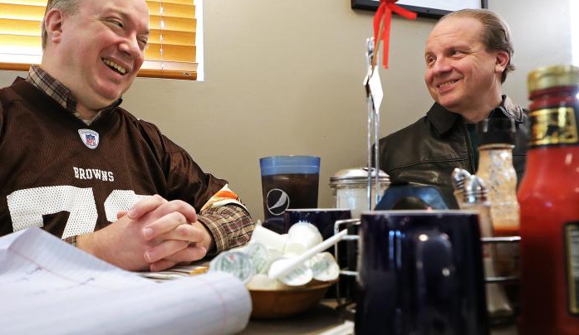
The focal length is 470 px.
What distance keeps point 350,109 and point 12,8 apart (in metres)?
1.17

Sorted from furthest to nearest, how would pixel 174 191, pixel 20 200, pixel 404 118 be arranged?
1. pixel 404 118
2. pixel 174 191
3. pixel 20 200

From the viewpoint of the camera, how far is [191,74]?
1541mm

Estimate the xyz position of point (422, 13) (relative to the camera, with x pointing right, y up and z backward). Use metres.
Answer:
(0.52, 0.61, -1.89)

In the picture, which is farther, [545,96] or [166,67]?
[166,67]

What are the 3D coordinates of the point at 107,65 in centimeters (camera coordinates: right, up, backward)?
(-46, 26, -115)

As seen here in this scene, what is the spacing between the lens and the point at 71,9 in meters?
1.14

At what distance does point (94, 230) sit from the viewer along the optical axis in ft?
3.30

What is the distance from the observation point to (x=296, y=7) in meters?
1.69

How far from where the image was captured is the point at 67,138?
1.06 meters

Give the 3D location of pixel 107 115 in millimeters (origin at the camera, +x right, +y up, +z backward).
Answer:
(-474, 135, -1193)

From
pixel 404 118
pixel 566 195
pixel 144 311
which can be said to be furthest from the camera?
pixel 404 118

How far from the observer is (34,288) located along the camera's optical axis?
0.43 meters

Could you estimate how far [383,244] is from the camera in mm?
392

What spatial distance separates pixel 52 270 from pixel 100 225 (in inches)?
21.7

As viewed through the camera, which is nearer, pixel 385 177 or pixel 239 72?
pixel 385 177

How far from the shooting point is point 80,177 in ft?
3.39

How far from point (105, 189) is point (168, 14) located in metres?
0.73

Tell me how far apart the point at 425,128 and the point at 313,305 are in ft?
4.18

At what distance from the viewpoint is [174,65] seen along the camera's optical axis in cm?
153

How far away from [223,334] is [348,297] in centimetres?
23

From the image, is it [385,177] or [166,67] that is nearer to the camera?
[385,177]

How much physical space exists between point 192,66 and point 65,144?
2.00 feet
